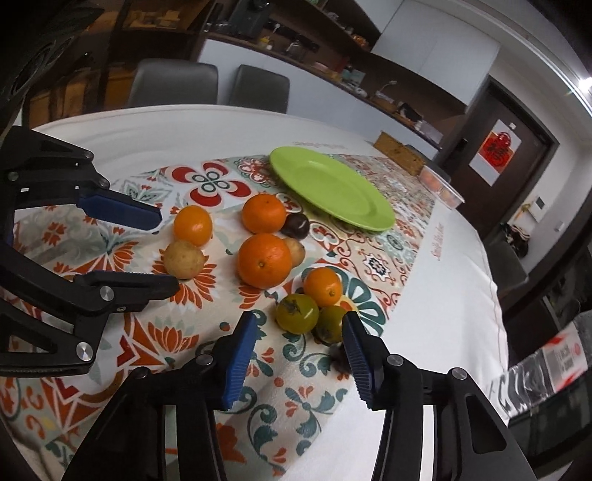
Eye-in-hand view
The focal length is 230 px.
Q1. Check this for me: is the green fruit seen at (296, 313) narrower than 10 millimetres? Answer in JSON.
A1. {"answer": false}

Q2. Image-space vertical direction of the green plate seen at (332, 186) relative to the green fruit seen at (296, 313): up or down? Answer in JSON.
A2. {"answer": "up"}

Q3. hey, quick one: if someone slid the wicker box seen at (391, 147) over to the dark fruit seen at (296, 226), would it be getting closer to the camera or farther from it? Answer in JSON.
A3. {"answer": "closer"}

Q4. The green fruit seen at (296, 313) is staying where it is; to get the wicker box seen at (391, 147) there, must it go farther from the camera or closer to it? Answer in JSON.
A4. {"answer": "closer"}

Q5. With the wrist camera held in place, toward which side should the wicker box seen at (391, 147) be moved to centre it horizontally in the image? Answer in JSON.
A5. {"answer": "left"}

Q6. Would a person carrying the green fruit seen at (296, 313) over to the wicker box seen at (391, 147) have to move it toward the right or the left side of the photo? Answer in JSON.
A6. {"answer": "right"}

